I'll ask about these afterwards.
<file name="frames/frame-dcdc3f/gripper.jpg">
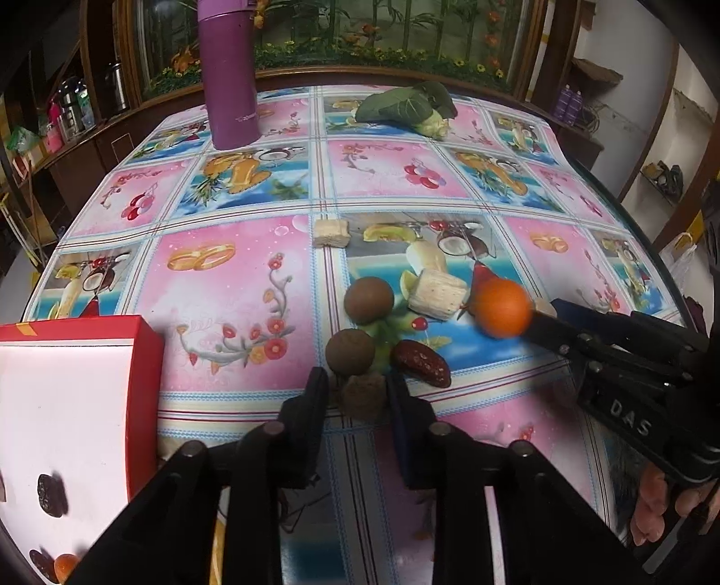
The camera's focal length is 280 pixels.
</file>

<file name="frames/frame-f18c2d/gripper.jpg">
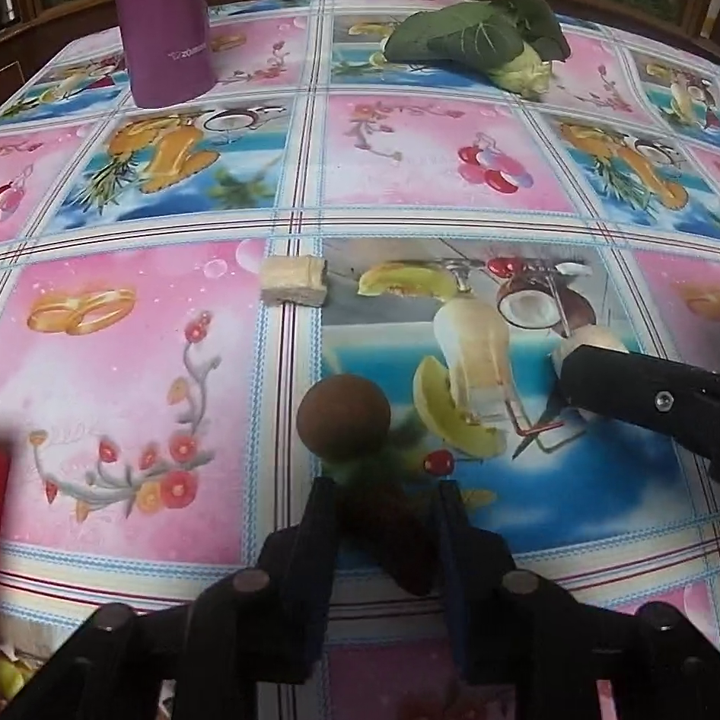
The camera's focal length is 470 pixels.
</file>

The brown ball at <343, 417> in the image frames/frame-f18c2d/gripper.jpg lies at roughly 12.5 cm from the camera.
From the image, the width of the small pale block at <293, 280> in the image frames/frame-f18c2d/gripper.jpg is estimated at 1.6 cm.
